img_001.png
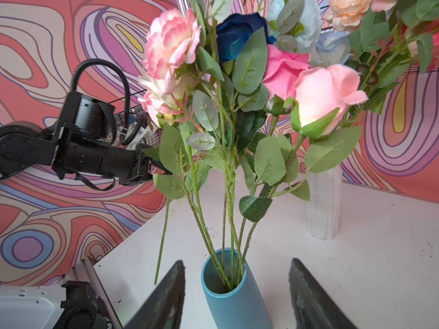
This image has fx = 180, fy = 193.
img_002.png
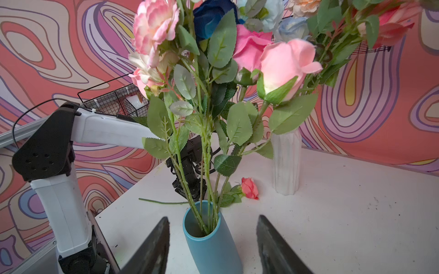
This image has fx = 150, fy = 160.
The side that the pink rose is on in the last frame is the right.
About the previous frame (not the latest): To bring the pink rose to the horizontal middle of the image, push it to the left.
